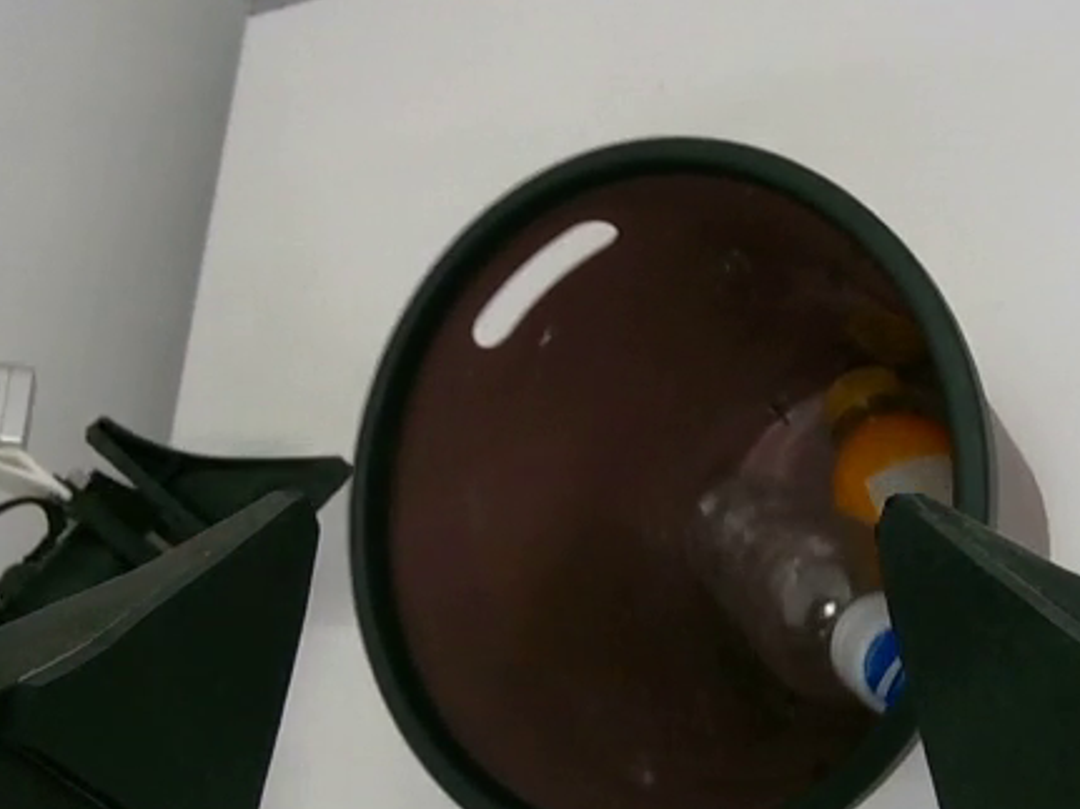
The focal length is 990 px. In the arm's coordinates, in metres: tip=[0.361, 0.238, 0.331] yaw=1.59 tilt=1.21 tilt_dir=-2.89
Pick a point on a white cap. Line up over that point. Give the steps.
White cap: pixel (863, 652)
Where the gripper would land: (1014, 609)
Offset right in the picture ≈ -0.008 m
Offset up in the picture ≈ -0.019 m
Picture right, in the arm's axes = (cos(yaw), sin(yaw)) = (cos(1.59), sin(1.59)) = (-0.019, 1.000)
Picture up, in the arm's axes = (-sin(yaw), cos(yaw)) = (-1.000, -0.019)
Move = offset right * picture right + offset up * picture up = -0.008 * (-0.019, 1.000) + (-0.019) * (-1.000, -0.019) = (0.019, -0.008) m
Target = tip + move = (0.361, 0.238) + (0.019, -0.008) = (0.380, 0.230) m
Distance to move = sqrt(0.019^2 + (-0.008)^2) = 0.021 m
Lined up to begin with (within 0.02 m)? 0.021 >= 0.02, so no
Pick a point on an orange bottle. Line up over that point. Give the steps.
Orange bottle: pixel (890, 452)
Where the gripper would land: (1014, 609)
Offset right in the picture ≈ -0.032 m
Offset up in the picture ≈ 0.064 m
Picture right, in the arm's axes = (cos(yaw), sin(yaw)) = (cos(1.59), sin(1.59)) = (-0.019, 1.000)
Picture up, in the arm's axes = (-sin(yaw), cos(yaw)) = (-1.000, -0.019)
Move = offset right * picture right + offset up * picture up = -0.032 * (-0.019, 1.000) + 0.064 * (-1.000, -0.019) = (-0.063, -0.033) m
Target = tip + move = (0.361, 0.238) + (-0.063, -0.033) = (0.298, 0.205) m
Distance to move = sqrt((-0.063)^2 + (-0.033)^2) = 0.071 m
Lined up to begin with (within 0.02 m)? 0.071 >= 0.02, so no
